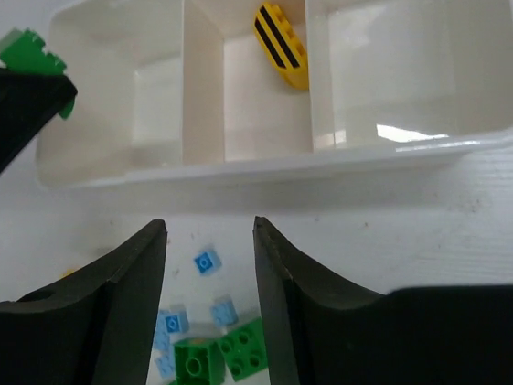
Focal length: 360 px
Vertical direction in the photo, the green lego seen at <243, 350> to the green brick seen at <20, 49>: up.
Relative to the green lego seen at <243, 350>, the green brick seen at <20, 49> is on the left in the image.
